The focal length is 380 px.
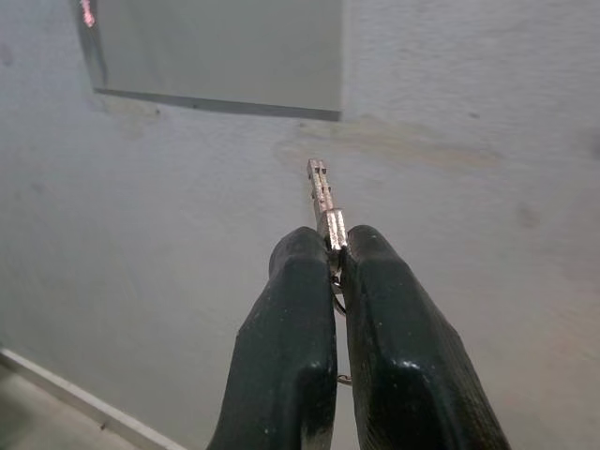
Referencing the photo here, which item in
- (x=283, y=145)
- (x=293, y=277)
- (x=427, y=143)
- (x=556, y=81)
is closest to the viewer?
(x=293, y=277)

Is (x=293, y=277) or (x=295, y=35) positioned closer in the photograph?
(x=293, y=277)

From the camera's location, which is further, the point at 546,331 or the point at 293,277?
the point at 546,331

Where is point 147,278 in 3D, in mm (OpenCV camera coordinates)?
(-223, 85, 553)

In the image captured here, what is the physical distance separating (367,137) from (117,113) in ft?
0.932

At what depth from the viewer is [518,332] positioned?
32.7 centimetres

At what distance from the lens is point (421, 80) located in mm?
266

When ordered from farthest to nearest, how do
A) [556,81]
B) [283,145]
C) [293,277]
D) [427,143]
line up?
[283,145], [427,143], [556,81], [293,277]

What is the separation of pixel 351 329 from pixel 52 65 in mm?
497

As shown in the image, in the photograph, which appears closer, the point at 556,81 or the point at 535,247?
the point at 556,81

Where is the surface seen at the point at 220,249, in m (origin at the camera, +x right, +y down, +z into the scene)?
(-0.094, 0.035, 0.450)

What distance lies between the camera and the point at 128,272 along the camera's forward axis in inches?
22.41

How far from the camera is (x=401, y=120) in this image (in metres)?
0.285

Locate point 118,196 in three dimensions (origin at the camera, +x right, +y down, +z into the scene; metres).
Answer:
(-0.235, -0.031, 0.490)

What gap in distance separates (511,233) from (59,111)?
50.7 cm

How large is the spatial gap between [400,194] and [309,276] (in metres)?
0.259

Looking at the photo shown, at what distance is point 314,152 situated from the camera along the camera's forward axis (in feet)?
1.085

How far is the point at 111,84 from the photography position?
40.1cm

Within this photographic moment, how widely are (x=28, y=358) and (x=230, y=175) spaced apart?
956 millimetres

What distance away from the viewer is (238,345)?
0.063 metres

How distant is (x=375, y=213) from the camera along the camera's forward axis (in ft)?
1.095

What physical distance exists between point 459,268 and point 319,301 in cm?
29.0

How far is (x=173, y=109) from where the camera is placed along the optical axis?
0.379m
